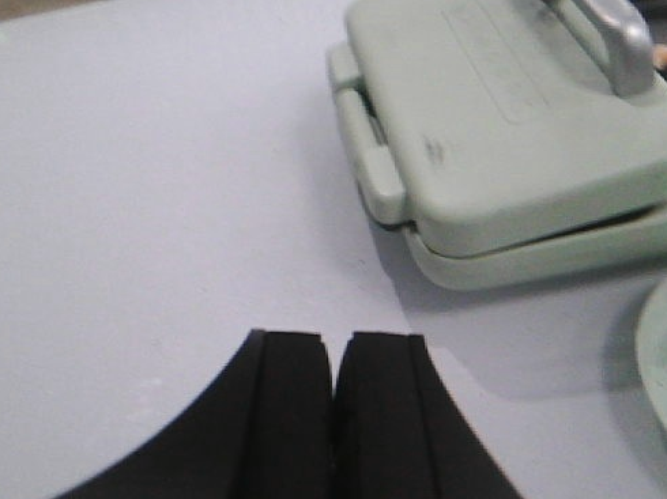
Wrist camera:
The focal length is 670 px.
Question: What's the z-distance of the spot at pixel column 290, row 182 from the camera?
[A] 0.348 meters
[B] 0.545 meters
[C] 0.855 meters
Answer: [B] 0.545 meters

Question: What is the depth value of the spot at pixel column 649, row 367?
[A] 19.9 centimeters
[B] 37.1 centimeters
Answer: [B] 37.1 centimeters

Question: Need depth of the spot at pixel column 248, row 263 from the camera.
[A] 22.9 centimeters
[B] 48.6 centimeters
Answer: [B] 48.6 centimeters

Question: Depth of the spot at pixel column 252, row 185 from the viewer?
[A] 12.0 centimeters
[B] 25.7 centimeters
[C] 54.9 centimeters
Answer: [C] 54.9 centimeters

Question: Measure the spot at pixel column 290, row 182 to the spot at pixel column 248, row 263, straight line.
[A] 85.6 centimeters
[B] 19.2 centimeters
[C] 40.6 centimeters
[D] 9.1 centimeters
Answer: [D] 9.1 centimeters

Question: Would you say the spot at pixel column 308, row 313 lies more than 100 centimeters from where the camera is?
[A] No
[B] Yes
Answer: [A] No

